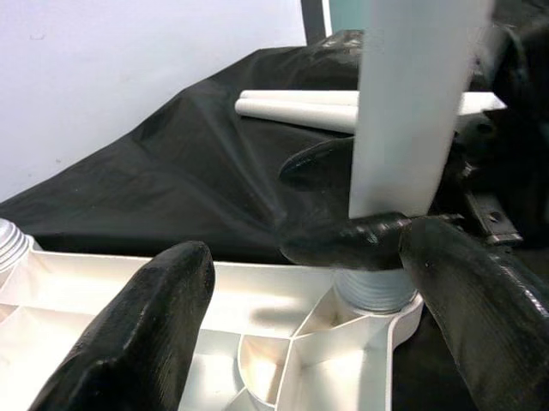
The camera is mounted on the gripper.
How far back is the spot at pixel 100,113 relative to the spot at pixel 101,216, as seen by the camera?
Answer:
195 mm
